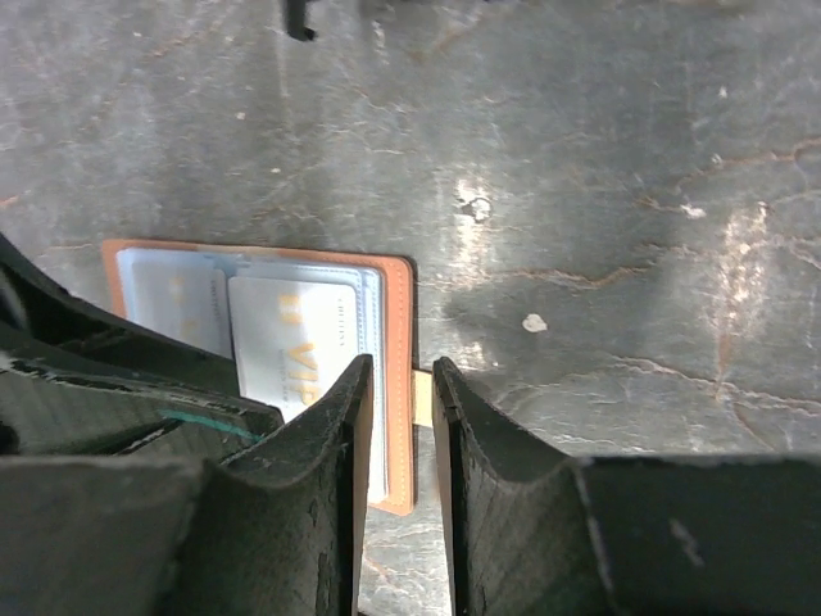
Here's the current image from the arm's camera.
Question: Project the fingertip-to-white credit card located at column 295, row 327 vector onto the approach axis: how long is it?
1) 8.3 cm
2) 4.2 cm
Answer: 2) 4.2 cm

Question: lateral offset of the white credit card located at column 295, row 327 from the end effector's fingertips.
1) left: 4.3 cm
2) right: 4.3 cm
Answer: 1) left: 4.3 cm

